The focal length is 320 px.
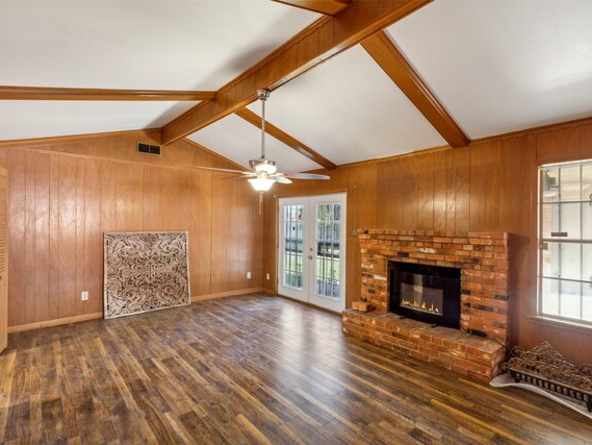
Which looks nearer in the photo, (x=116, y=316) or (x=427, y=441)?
(x=427, y=441)

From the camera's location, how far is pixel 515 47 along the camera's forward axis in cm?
252

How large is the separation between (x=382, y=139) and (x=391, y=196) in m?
0.90

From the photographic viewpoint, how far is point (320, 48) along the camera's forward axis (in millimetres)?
2583

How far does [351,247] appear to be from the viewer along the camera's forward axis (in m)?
5.41

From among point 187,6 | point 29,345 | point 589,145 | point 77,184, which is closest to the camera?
point 187,6

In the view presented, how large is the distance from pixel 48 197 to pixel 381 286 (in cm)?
505

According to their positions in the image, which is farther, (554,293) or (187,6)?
(554,293)

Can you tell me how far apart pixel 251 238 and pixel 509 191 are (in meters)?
4.81

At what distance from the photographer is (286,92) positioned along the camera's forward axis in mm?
3753

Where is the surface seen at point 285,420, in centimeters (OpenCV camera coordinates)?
(-9, 158, 253)

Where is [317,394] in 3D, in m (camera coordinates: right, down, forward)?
(0.20, 1.57, 2.91)

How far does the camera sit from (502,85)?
2.97 meters

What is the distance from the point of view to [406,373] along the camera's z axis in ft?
11.1

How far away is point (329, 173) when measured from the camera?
582 centimetres

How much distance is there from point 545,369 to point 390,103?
3090 mm

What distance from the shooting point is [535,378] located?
123 inches

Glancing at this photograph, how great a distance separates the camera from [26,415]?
2520 millimetres

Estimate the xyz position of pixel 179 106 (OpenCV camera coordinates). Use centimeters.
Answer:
(-164, -162, 442)

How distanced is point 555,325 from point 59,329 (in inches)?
244

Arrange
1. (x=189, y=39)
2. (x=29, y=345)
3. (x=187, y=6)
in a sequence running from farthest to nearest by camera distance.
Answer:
(x=29, y=345)
(x=189, y=39)
(x=187, y=6)

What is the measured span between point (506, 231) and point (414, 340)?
5.33 ft

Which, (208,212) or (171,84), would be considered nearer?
(171,84)
